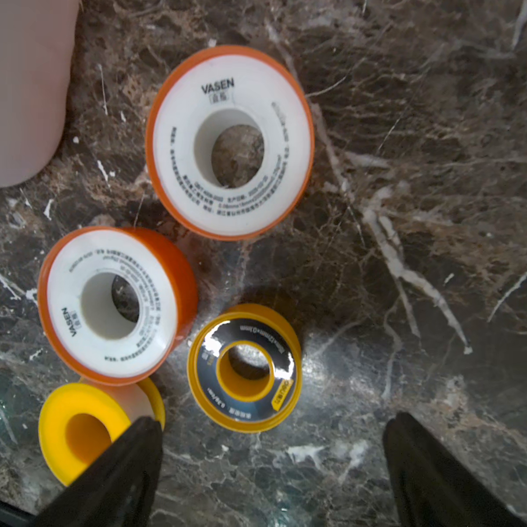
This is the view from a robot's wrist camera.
[request] Where does the orange-rimmed spool at (x=229, y=86) sit relative to the end effector, in its frame, along all three axes, in inches? Tell me briefly.
[reply] Looks like 0.8 inches to the left, 3.7 inches up and 3.0 inches forward.
[request] gripper pushed 3 inches where it points... still short of the black-ringed yellow spool at (x=249, y=405)?
[reply] no
[request] aim check on the black-ringed yellow spool at (x=249, y=405), tolerance 0.8 inches
[reply] no
[request] Would the gripper still be short of the orange-rimmed roll at (x=114, y=350) after advancing 3 inches in the direction it points?
[reply] no
[request] Does the direction the gripper faces take it within 2 inches of the orange-rimmed roll at (x=114, y=350)?
[reply] no
